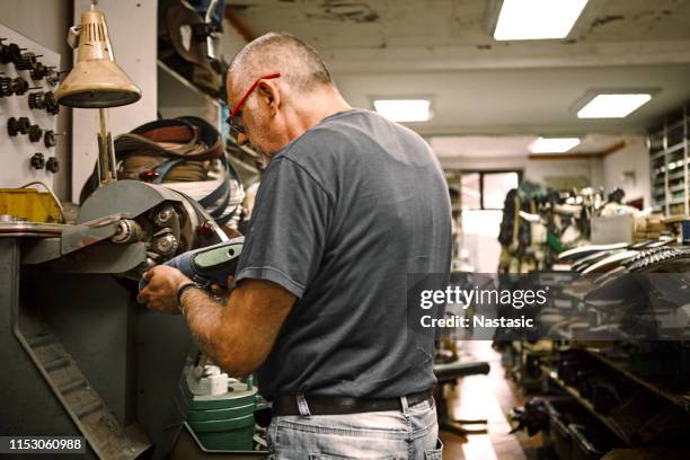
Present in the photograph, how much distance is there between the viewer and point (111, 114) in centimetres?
266

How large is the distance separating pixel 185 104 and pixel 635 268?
2.38 meters

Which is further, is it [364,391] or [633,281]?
[633,281]

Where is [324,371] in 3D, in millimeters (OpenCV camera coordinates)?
(-36, 242, 1107)

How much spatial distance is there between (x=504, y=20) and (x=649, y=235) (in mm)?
1634

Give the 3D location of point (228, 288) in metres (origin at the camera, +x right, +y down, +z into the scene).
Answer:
(-0.25, 0.12, 1.37)

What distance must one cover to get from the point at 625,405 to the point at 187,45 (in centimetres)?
289

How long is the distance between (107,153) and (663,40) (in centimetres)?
519

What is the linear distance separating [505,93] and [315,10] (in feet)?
9.42

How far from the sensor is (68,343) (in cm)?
154

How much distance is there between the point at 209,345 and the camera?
1109 millimetres

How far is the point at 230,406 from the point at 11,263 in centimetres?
93

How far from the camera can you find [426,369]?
122cm

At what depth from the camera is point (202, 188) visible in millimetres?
2213

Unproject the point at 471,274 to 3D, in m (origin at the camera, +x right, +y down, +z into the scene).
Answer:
(0.42, 0.15, 2.16)

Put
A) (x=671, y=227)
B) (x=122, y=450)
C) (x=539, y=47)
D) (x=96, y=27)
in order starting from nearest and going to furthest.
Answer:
(x=122, y=450) < (x=96, y=27) < (x=671, y=227) < (x=539, y=47)

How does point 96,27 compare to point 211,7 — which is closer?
point 96,27

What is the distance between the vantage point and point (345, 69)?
5.78m

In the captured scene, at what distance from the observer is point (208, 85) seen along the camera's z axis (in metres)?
3.45

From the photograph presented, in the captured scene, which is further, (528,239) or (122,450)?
(528,239)

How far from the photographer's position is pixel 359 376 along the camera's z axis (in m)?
1.11

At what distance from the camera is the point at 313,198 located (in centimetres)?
105

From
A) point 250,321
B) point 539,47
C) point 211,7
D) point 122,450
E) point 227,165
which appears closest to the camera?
point 250,321
